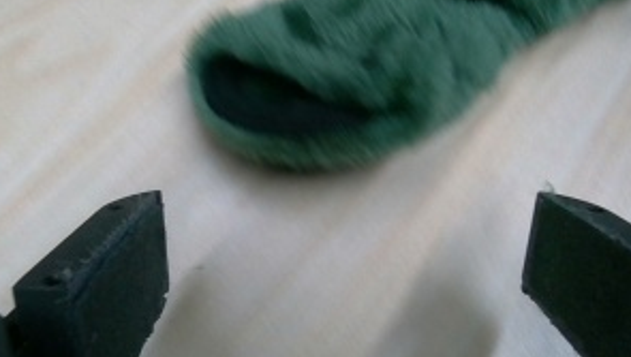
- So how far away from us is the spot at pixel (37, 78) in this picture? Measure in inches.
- 5in or so.
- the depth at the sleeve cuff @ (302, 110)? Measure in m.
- Estimated at 0.11m.
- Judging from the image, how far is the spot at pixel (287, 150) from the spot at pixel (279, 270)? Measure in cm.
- The distance is about 3cm.
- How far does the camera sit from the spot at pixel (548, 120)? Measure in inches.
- 5in or so.
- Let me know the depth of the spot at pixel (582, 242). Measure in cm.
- About 7cm.
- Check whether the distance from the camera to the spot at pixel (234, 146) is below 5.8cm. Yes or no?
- No
